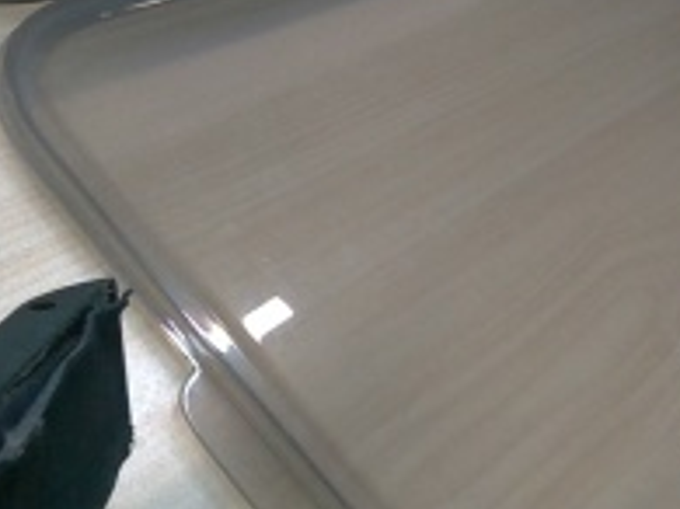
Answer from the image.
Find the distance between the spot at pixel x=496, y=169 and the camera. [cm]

21.7

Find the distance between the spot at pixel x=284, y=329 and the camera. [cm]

16.3

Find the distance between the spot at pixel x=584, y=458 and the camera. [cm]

17.0

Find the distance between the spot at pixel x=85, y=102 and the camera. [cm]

17.9

